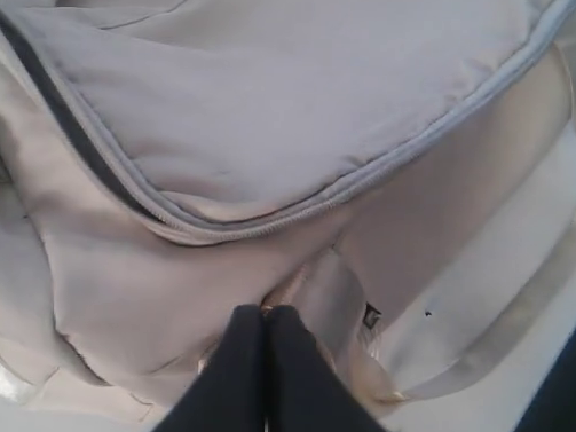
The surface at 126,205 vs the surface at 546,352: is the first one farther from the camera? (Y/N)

N

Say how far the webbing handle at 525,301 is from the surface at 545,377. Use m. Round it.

approx. 0.05m

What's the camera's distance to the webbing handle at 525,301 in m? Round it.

approx. 0.38m

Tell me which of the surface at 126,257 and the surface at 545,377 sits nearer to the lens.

the surface at 126,257

